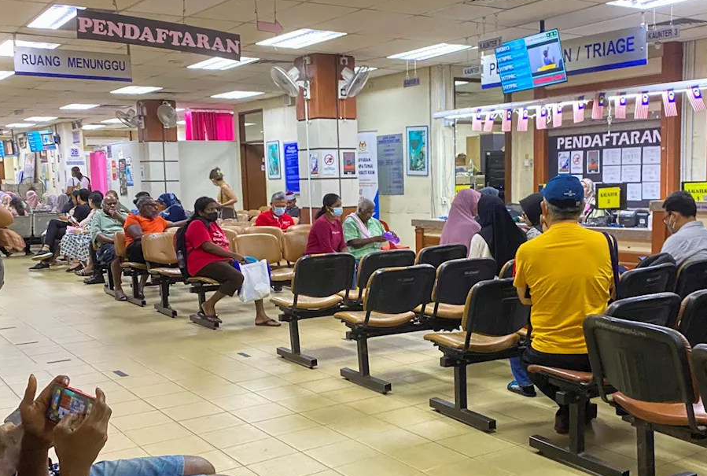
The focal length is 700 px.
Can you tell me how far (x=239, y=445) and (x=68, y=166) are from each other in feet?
62.9

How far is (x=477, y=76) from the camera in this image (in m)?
10.7

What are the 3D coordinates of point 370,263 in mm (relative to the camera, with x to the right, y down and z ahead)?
(137, 203, 5493)

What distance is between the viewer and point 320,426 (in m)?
4.20

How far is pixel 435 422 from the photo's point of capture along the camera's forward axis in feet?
13.8

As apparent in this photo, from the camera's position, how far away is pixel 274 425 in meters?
4.26

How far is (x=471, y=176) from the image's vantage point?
12353mm

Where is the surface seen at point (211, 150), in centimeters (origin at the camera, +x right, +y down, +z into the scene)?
(-343, -212, 1698)

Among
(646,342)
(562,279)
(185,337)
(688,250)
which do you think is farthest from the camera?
(185,337)

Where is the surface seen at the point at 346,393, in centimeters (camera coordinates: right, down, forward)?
(-5, 107, 484)

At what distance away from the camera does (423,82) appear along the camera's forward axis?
12.0 meters

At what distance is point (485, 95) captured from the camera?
15104 mm

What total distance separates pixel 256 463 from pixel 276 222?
638 cm

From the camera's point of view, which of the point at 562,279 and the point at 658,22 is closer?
the point at 562,279

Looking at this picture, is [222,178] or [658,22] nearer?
[658,22]

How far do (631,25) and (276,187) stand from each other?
8684 millimetres

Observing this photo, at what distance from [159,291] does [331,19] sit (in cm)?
437

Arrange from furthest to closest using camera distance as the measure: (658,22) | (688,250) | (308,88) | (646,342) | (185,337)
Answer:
(308,88), (658,22), (185,337), (688,250), (646,342)

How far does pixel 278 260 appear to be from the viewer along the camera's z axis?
8.14 meters

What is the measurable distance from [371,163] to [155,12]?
6.33m

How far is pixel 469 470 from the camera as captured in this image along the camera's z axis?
3503mm

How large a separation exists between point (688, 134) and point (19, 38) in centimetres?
874

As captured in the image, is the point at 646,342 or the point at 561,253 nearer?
the point at 646,342
